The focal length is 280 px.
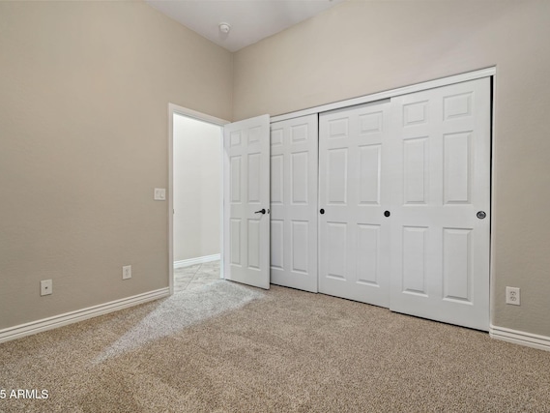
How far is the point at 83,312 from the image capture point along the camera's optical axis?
2.52 m

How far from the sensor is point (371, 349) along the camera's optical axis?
1892 mm

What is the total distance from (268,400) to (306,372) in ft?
1.02

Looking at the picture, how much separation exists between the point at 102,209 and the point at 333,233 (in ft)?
7.32

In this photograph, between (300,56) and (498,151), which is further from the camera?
(300,56)

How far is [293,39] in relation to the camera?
325 centimetres

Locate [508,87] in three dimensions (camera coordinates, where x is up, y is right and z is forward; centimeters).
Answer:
(87, 170, 199)

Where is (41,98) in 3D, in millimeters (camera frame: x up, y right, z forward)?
(843, -1816, 2300)

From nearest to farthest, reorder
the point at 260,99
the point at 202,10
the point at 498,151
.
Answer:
the point at 498,151
the point at 202,10
the point at 260,99

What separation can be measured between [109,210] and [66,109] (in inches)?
35.3

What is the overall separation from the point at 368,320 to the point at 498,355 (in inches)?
34.7

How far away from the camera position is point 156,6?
9.74 ft

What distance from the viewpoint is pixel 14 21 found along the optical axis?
217 centimetres

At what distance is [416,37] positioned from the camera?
2.42 metres

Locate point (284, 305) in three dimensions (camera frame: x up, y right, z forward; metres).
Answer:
(-0.97, 0.10, 2.78)

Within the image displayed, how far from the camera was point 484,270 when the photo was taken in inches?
83.6

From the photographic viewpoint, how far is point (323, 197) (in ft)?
10.1

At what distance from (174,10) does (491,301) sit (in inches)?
157

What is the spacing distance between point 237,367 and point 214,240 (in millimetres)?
3654

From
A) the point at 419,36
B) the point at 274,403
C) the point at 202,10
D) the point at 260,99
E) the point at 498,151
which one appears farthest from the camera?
the point at 260,99

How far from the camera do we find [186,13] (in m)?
3.06

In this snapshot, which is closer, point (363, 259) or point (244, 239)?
point (363, 259)
